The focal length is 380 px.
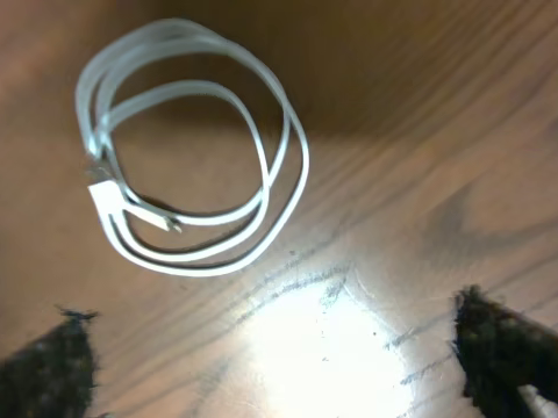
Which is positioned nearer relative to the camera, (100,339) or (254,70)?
(254,70)

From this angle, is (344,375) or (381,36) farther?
(344,375)

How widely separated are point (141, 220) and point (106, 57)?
0.281 ft

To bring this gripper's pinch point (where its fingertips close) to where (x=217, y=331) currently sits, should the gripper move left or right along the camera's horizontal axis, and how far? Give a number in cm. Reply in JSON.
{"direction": "left", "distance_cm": 2.9}

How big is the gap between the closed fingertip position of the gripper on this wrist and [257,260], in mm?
108

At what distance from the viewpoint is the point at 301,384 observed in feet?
0.698

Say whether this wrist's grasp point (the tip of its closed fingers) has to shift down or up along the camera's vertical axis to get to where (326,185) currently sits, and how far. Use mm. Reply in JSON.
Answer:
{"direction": "up", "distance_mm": 47}

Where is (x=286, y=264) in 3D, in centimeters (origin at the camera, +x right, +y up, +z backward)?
(0.4, -2.9, -20.2)

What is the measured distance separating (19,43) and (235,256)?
0.519ft

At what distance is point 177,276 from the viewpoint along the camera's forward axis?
0.204 metres

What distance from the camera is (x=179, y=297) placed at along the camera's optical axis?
206 millimetres

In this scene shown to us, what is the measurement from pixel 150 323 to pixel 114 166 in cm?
8.9

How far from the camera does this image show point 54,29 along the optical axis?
0.611 ft

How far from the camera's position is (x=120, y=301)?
0.679 feet

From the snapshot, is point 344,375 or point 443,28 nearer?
point 443,28

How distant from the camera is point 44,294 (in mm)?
207

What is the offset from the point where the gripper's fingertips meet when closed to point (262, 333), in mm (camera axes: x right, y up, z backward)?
(-5, -34, -113)

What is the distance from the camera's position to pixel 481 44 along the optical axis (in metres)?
0.184

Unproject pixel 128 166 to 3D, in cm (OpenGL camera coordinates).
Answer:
(-8.0, 2.2, -19.6)

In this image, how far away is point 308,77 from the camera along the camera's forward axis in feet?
0.616

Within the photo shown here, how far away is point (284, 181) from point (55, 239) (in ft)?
0.428

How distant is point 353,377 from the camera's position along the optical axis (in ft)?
0.693

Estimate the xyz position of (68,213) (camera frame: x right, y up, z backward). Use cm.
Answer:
(-11.5, -0.2, -20.0)

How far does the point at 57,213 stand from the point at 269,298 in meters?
0.125

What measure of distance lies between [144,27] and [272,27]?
0.212ft
